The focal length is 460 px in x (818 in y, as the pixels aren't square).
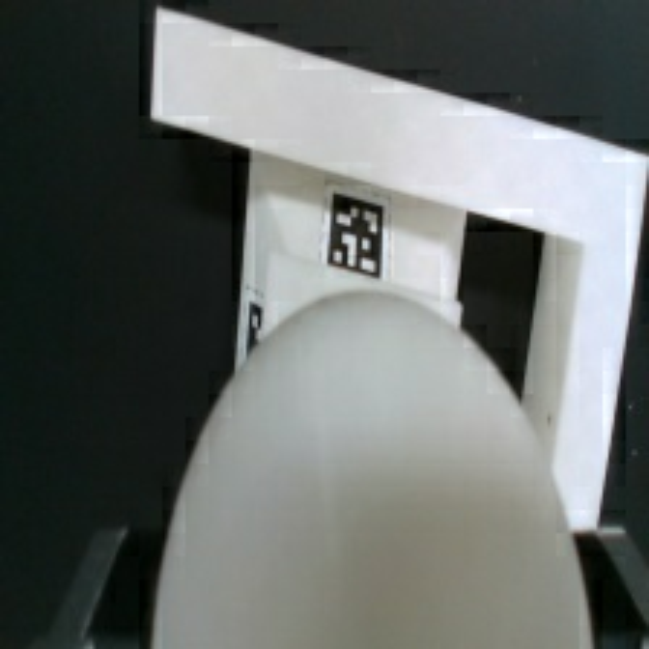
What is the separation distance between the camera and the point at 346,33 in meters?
0.18

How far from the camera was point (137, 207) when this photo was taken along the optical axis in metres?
0.19

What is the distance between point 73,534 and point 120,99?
0.11 metres

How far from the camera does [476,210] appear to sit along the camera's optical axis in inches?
6.23

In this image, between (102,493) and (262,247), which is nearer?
(262,247)

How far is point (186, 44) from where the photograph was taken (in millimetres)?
152

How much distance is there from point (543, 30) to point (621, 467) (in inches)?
4.38

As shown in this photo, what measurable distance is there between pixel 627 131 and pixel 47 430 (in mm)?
251

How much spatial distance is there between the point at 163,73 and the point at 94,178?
0.178 ft

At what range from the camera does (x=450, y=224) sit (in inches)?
6.85

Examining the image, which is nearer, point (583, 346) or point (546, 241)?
point (583, 346)

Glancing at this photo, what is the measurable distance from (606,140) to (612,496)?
3.43 inches

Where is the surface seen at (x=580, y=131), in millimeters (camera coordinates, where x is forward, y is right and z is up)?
(186, 102, 43)

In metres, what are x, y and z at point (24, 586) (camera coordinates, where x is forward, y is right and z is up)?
(0.204, -0.136, -0.067)

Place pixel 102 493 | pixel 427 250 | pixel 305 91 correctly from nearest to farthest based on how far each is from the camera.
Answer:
pixel 305 91 < pixel 427 250 < pixel 102 493

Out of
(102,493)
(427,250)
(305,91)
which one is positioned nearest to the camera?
(305,91)

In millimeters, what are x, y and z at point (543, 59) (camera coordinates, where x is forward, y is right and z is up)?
(183, 85, 58)

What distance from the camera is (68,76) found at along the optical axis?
18.2cm

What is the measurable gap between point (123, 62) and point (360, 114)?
0.322 ft

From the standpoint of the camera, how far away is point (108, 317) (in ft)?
0.63

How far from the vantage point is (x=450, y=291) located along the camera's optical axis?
17.5 cm

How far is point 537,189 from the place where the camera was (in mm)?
158
